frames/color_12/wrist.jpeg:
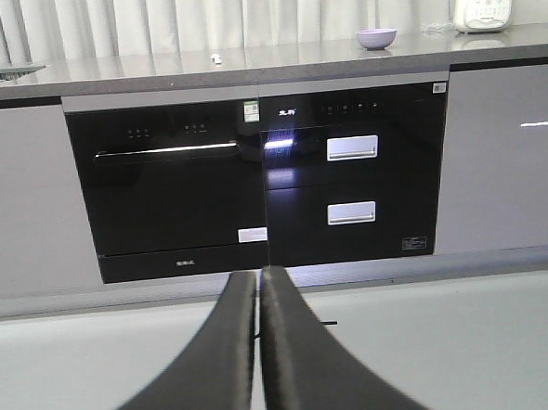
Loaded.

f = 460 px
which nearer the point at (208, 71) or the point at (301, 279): point at (208, 71)
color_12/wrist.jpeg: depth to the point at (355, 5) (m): 1.9
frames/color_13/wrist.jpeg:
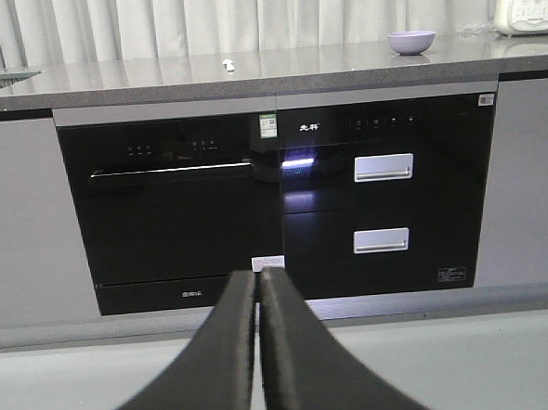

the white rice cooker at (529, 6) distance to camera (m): 1.5
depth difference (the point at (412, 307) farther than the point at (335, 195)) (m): 0.2
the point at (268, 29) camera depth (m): 1.7
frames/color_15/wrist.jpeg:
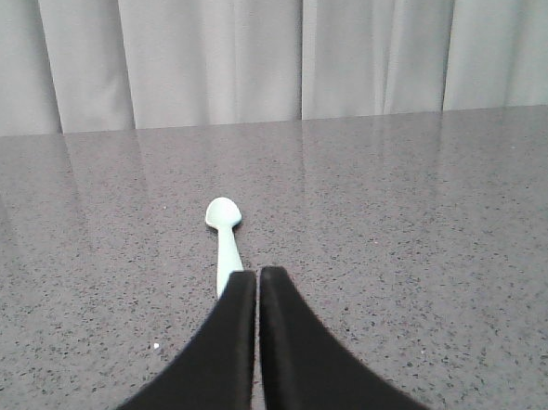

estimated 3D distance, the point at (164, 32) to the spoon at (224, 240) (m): 0.4
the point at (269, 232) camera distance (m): 0.4
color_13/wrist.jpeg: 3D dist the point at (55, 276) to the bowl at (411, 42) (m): 1.2
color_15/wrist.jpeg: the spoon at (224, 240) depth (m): 0.4
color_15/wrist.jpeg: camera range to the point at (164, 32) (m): 0.7
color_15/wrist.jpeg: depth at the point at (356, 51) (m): 0.7
